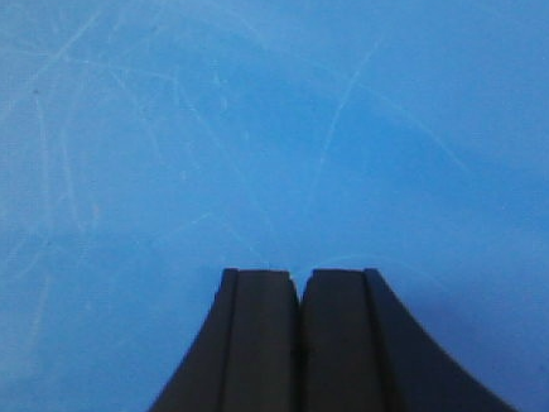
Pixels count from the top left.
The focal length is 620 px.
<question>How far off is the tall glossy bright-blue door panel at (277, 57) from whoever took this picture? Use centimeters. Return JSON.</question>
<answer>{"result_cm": 15.0}</answer>
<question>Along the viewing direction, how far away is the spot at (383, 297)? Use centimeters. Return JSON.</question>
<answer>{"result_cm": 10.3}</answer>
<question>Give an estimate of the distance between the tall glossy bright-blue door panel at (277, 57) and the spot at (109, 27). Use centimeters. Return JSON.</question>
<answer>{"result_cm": 4.0}</answer>
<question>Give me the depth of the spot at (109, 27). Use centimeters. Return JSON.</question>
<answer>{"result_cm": 14.6}</answer>
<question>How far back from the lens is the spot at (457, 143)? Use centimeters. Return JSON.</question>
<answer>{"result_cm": 15.3}</answer>
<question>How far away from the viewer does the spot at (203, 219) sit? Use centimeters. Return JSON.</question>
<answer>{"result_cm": 15.0}</answer>
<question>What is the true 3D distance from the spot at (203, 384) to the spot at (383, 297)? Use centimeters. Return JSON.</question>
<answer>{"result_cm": 3.4}</answer>
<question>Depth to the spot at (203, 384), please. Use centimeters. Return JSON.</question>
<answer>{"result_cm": 8.4}</answer>
